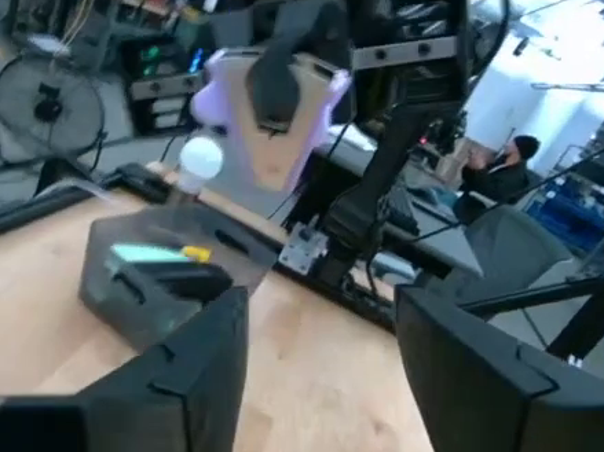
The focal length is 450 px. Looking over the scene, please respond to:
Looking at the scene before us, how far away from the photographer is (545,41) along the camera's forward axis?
4.433 m

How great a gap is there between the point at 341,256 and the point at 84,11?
444.5 cm

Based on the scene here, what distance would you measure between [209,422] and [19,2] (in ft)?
16.063

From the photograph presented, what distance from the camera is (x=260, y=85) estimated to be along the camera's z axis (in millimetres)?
155

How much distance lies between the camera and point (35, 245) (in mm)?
476

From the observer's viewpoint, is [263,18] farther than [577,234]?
No

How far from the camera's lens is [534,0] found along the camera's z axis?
4.332 m

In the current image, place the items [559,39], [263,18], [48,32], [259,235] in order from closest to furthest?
[263,18]
[259,235]
[48,32]
[559,39]

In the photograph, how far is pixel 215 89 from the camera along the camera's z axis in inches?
5.93

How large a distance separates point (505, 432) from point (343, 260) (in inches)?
25.15

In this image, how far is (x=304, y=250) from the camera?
2.456 feet

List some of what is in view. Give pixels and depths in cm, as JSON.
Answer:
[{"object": "lavender staple remover", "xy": [227, 98], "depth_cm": 15.2}]

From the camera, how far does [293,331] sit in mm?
574

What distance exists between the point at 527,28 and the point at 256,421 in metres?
5.070

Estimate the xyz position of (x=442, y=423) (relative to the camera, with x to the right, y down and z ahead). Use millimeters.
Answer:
(26, 37, 84)

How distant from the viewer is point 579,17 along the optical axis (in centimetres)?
429.3

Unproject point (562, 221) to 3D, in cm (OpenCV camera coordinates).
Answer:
(297.2, -4.7, 523.9)

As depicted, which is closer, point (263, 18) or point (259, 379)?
point (263, 18)
